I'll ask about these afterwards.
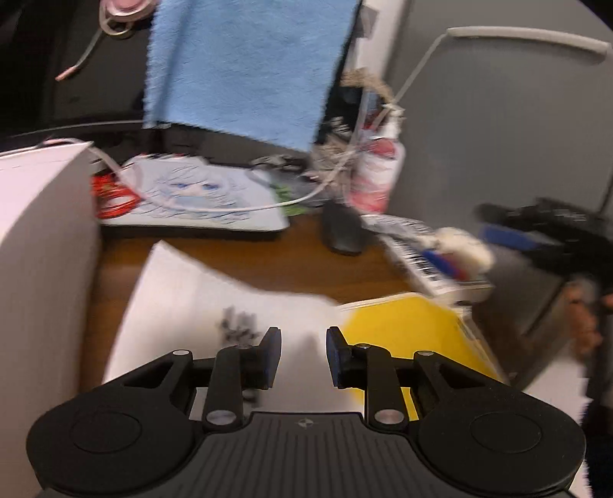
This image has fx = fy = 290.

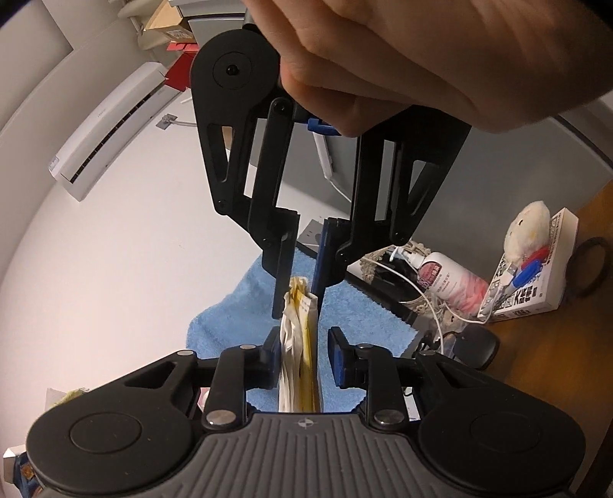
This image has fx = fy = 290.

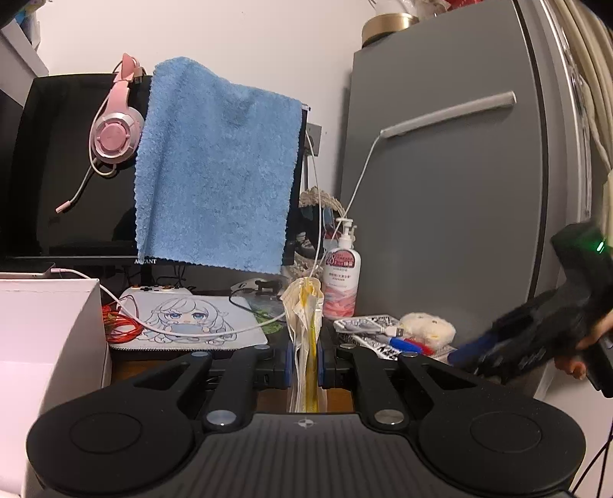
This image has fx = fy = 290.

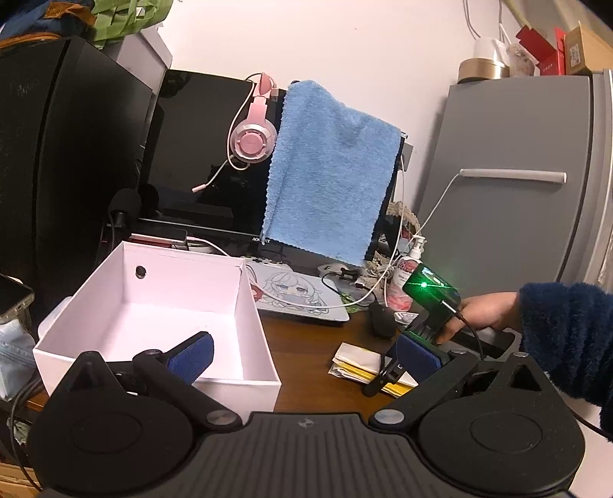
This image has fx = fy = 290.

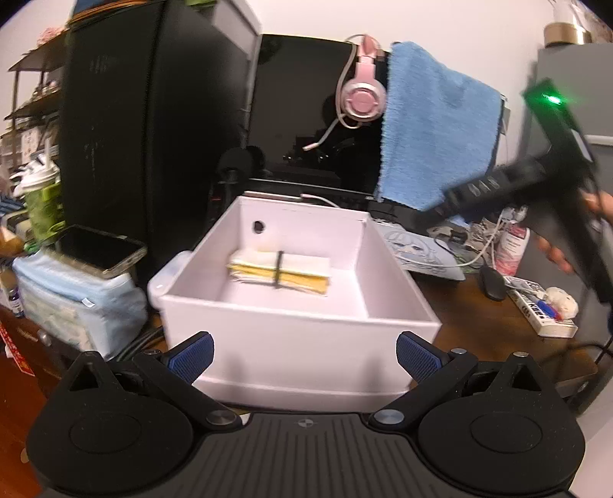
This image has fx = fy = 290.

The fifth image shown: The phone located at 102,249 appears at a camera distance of 0.280 m.
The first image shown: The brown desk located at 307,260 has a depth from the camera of 0.327 m.
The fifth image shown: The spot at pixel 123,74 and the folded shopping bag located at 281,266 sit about 0.356 m from each other.
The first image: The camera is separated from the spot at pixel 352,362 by 0.100 m.
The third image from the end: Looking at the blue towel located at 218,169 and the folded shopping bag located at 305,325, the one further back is the blue towel.
